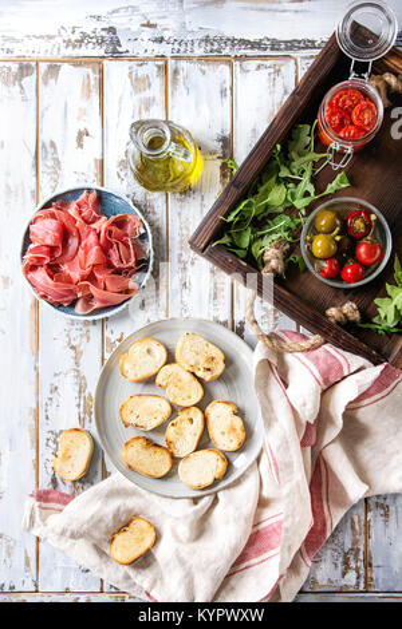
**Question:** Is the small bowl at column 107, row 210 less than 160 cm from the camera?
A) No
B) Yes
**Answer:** B) Yes

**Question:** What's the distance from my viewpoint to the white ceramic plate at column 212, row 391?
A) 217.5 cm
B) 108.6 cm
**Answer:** B) 108.6 cm

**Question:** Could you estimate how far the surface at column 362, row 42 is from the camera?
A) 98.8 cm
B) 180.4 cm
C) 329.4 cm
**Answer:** A) 98.8 cm

